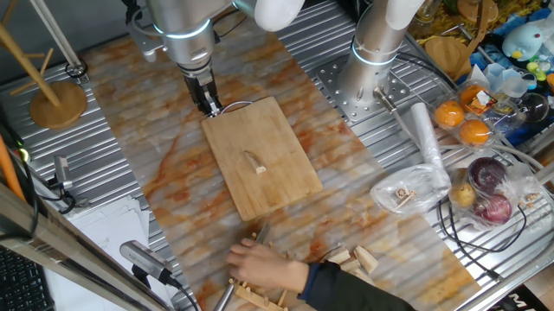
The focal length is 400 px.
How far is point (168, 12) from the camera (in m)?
0.631
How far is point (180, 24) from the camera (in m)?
0.654
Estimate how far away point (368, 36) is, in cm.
101.9
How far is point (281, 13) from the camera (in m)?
0.629
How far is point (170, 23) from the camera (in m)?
0.652
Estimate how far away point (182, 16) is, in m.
0.642
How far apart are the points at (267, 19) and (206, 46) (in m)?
0.155
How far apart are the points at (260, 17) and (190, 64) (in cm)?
18.6
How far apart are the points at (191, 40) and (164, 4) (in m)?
0.088
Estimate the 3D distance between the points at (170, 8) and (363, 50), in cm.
59.3
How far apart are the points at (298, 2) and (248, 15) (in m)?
0.082
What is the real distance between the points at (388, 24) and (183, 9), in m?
0.535
